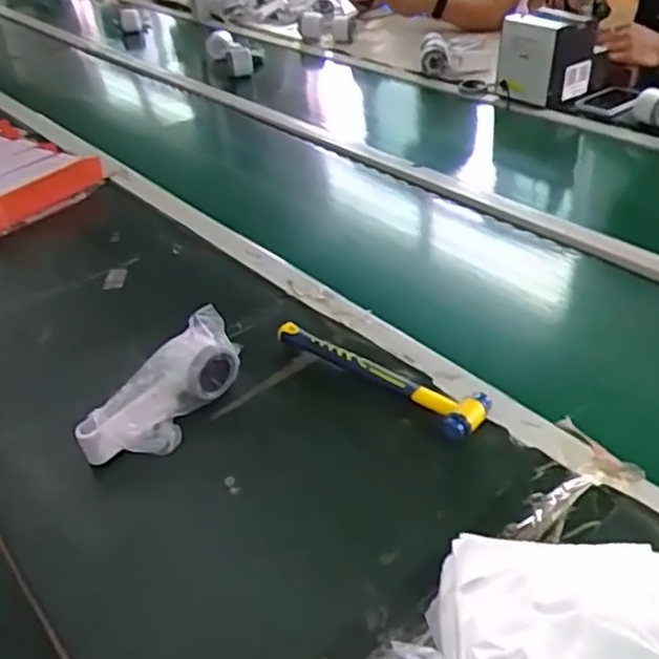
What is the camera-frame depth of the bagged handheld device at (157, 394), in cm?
66.5
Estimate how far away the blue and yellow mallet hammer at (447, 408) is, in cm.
70.5
